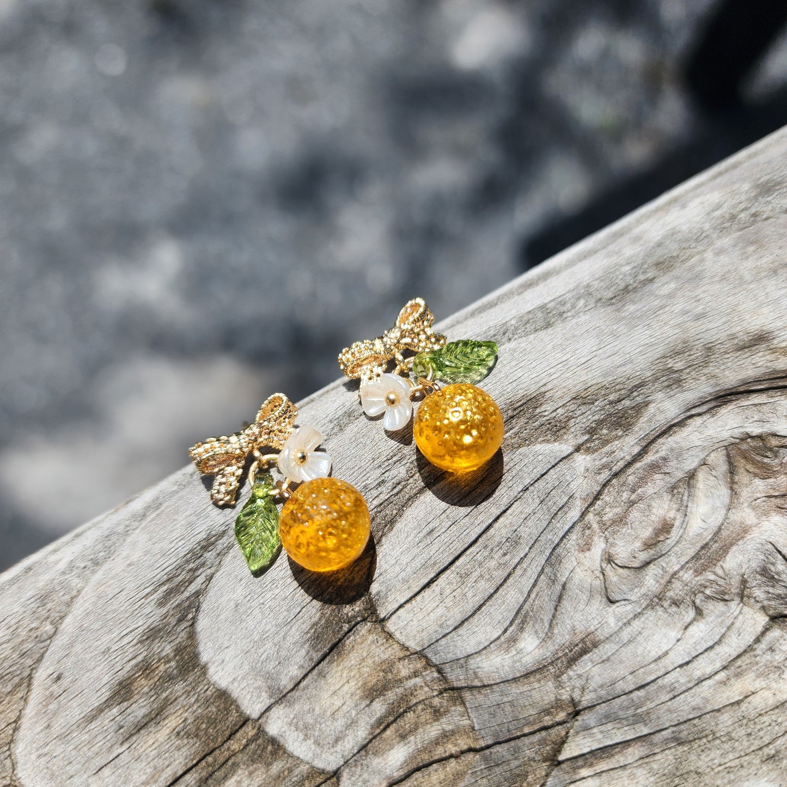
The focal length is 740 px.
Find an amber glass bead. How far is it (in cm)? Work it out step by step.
Position in the image: (324, 524)
Opposite edges: (304, 567), (345, 481)
Apparent size = √((345 - 304)² + (567 - 481)²) = 95 px
Physical size ≈ 1.1 cm
Distance from the camera = focal length · physical size / apparent size = 740 · 1.1 / 95 = 8.6 cm
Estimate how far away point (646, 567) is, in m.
0.087
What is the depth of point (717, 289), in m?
0.101
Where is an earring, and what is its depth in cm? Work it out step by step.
Position in the image: (305, 508)
Opposite edges: (235, 433), (348, 563)
Apparent size = √((348 - 235)² + (563 - 433)²) = 172 px
Physical size ≈ 2.2 cm
Distance from the camera = focal length · physical size / apparent size = 740 · 2.2 / 172 = 9.5 cm
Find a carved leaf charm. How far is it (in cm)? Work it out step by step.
Position in the image: (259, 526)
Opposite edges: (257, 573), (261, 474)
Apparent size = √((261 - 257)² + (573 - 474)²) = 99 px
Physical size ≈ 1.3 cm
Distance from the camera = focal length · physical size / apparent size = 740 · 1.3 / 99 = 9.7 cm
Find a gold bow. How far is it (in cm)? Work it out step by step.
Position in the image: (242, 445)
Opposite edges: (210, 489), (292, 403)
Apparent size = √((292 - 210)² + (489 - 403)²) = 119 px
Physical size ≈ 1.6 cm
Distance from the camera = focal length · physical size / apparent size = 740 · 1.6 / 119 = 9.9 cm
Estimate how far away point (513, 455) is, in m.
0.097
